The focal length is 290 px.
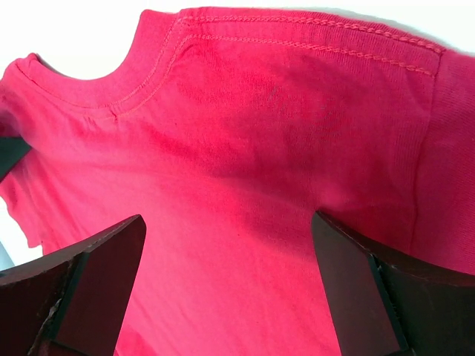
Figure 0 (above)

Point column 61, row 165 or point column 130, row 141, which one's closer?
point column 130, row 141
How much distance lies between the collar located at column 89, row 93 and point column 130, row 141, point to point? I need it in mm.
~46 mm
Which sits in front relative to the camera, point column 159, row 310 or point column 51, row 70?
point column 51, row 70
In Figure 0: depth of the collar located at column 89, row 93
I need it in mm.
~196 mm
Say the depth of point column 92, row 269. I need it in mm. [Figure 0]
~95 mm
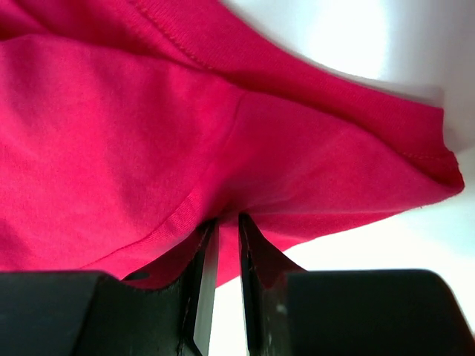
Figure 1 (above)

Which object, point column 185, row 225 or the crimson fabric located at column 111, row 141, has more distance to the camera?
point column 185, row 225
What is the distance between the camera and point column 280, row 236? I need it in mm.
~154 mm
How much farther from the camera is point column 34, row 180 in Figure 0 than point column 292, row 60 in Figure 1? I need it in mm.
211 mm
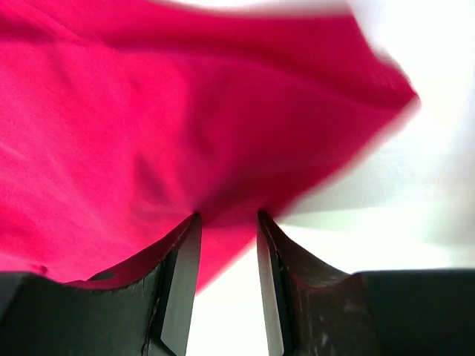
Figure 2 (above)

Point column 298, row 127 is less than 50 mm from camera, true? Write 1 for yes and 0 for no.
0
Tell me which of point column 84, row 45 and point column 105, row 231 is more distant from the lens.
point column 105, row 231
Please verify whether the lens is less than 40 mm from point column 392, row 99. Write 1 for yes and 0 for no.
0
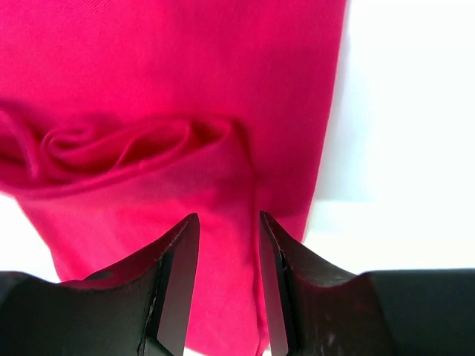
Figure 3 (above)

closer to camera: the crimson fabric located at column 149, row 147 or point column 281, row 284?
point column 281, row 284
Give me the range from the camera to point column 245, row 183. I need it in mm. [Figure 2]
~130 mm
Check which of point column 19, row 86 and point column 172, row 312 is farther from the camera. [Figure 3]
point column 19, row 86
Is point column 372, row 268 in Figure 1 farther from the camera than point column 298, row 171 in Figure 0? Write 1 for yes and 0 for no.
1
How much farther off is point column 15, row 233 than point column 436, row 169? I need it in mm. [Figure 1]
~27 mm
